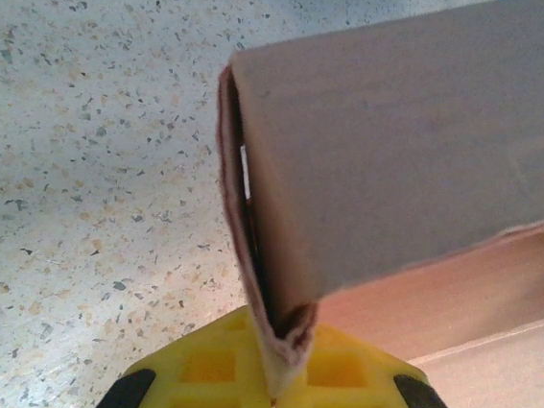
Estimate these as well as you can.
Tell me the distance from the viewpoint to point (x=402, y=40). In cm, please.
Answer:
Approximately 6.1 cm.
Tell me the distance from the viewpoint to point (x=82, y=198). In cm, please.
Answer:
Approximately 13.2 cm.
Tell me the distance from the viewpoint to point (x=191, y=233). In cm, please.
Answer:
Approximately 16.4 cm.
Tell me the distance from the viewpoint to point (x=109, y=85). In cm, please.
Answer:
Approximately 13.8 cm.
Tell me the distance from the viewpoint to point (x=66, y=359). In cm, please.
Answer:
Approximately 12.9 cm.
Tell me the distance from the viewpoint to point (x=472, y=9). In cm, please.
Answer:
Approximately 6.4 cm.
